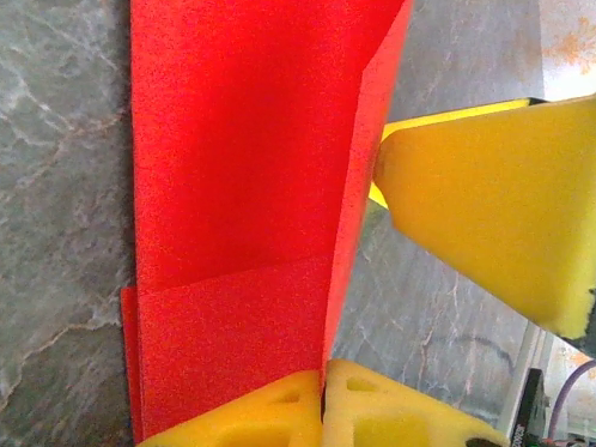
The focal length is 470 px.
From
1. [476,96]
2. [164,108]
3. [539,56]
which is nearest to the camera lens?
[164,108]

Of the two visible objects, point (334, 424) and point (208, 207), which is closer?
point (334, 424)

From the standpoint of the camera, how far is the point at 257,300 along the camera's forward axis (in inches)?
4.32

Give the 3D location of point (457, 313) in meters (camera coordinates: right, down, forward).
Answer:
(0.085, 0.048, 0.246)

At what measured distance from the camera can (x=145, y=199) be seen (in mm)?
88

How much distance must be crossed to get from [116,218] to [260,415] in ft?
0.135

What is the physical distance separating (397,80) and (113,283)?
0.438 ft

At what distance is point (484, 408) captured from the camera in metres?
0.296

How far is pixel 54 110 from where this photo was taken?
0.245ft

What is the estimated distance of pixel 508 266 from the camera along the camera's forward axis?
0.220 feet

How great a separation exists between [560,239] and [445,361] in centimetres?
18.5

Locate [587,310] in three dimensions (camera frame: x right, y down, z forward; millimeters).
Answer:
(39, 12, 62)

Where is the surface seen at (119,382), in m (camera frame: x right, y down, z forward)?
(-0.032, 0.028, 0.085)

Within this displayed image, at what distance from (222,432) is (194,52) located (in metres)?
0.069

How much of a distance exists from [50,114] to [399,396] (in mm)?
70

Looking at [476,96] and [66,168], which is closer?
[66,168]

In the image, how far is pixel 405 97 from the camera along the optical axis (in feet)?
0.599

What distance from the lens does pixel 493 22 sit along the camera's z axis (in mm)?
297

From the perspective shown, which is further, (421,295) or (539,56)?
(539,56)

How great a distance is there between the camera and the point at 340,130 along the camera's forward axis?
0.123m

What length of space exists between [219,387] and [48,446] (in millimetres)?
35

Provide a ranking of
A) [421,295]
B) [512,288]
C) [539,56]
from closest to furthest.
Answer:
[512,288] → [421,295] → [539,56]

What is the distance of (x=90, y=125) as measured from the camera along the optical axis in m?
0.079
